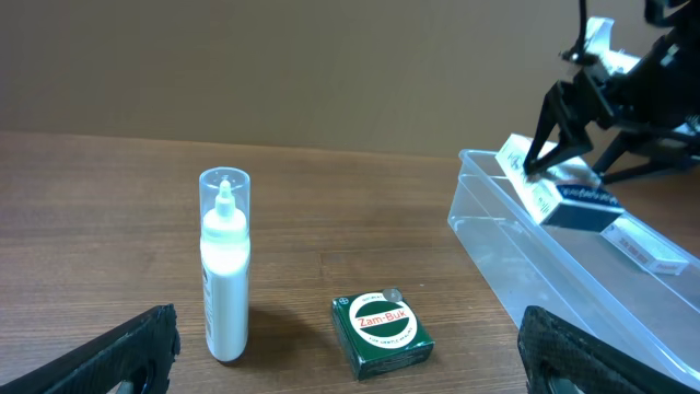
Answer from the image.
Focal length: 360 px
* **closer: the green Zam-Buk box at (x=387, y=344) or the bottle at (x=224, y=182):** the bottle
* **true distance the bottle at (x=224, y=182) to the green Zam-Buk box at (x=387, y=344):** 168mm
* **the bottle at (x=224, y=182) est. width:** 27mm
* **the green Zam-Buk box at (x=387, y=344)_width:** 65mm
